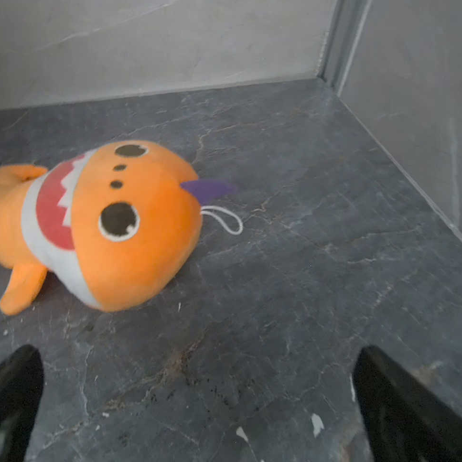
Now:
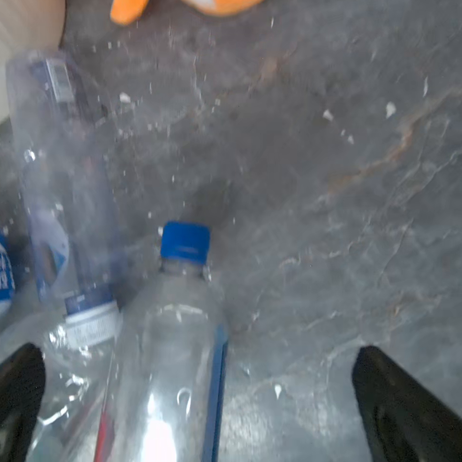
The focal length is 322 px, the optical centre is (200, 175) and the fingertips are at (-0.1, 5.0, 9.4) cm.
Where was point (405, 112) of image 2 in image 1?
[335, 427]
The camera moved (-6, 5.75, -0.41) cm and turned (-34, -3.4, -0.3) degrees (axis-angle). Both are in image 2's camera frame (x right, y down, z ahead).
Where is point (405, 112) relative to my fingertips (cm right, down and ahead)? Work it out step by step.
Match in image 1: (335, 427)
Lens distortion: small, but non-square pixels can throw off triangulation
Estimated depth ≈ 24.6 cm
Right of the camera ≈ 15.8 cm
Down from the camera ≈ -4.5 cm
From the fingertips = (right, down, depth) − fingertips = (15.8, -4.5, 24.6) − (-0.1, 5.0, 9.4) = (15.9, -9.5, 15.2) cm
Between the fingers? no
